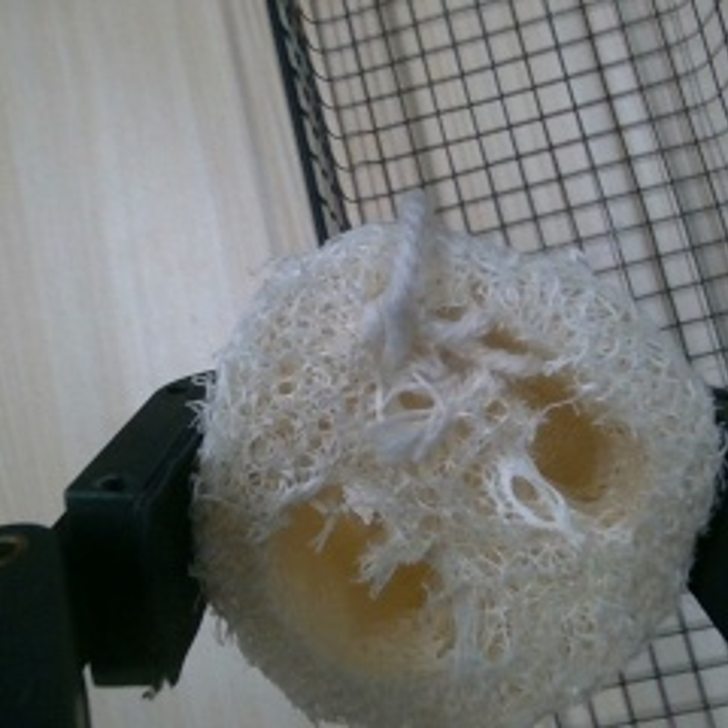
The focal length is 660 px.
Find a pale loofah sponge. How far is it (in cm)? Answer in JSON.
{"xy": [462, 447], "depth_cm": 6.2}
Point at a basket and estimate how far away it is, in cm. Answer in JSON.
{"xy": [659, 131], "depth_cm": 24.6}
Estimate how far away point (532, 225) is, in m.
0.249
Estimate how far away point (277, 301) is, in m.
0.062
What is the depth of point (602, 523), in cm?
6.3
